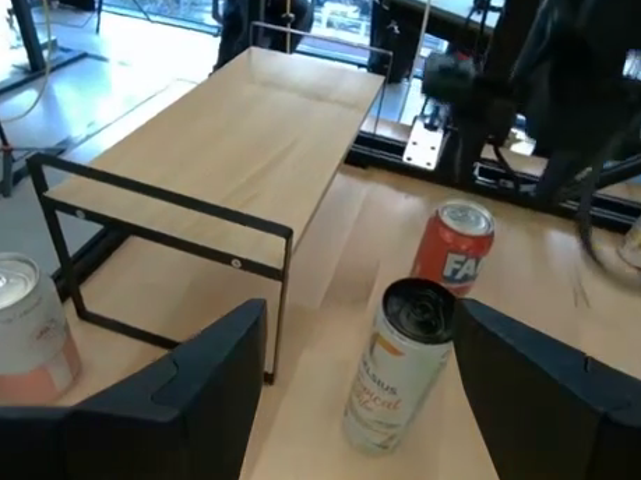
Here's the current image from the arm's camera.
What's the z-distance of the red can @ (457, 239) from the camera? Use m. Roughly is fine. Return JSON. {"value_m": 0.42}
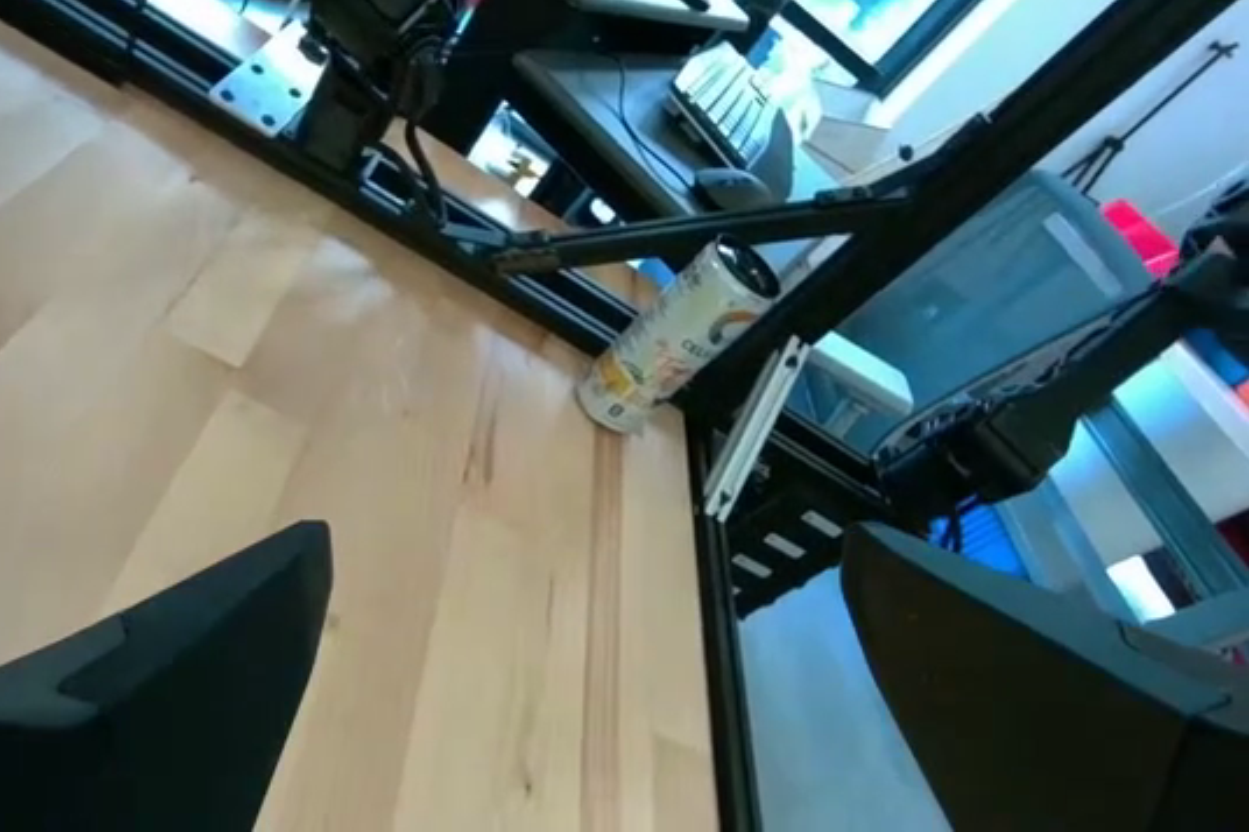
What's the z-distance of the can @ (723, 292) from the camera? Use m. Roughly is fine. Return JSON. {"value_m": 0.47}
